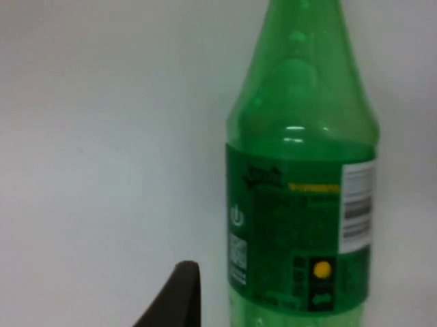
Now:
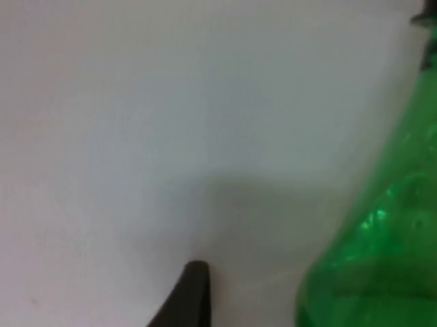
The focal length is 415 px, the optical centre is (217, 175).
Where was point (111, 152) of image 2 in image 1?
[126, 57]
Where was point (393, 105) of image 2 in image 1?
[275, 26]
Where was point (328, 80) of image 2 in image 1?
[240, 13]
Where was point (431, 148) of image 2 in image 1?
[292, 45]
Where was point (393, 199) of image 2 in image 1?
[275, 73]
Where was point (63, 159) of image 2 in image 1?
[100, 62]
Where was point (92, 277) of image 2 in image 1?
[117, 132]
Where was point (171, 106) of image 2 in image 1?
[157, 30]
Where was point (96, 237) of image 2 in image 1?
[118, 108]
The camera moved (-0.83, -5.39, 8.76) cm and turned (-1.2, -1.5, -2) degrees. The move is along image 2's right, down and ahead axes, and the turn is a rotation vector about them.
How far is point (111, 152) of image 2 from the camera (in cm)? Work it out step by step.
Match in image 1: (126, 57)
Lens distortion: small
With the camera's turn undone = (126, 57) rotated by (1.2, 1.5, 2) degrees = (141, 45)
Shift in y = 45 - 152 = -107 px
Pixels from centre = 45 - 175 = -130 px
Depth = (focal length · move down - pixels from centre · move ahead) / shift = (415 · (-5.39) - (-130) · 8.76) / (-107) = (-2236.85 - (-1138.8)) / (-107) = -1098.05 / (-107) = 10.3 cm
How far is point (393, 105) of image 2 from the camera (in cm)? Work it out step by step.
Match in image 1: (275, 26)
Lens distortion: small
With the camera's turn undone = (275, 26) rotated by (1.2, 1.5, 2) degrees = (292, 18)
Shift in x = 292 - 393 = -101 px
Pixels from centre = 292 - 217 = 75 px
Depth = (focal length · move right - pixels from centre · move ahead) / shift = (415 · (-0.83) - 75 · 8.76) / (-101) = (-344.45 - 657) / (-101) = -1001.45 / (-101) = 9.9 cm
